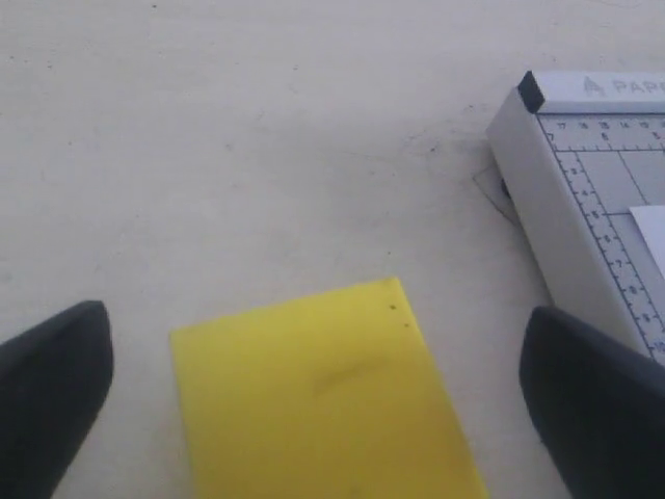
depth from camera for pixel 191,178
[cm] 22.1
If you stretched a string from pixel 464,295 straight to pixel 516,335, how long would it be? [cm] 2.4
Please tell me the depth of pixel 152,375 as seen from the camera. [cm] 17.4
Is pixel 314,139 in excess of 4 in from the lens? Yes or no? Yes.
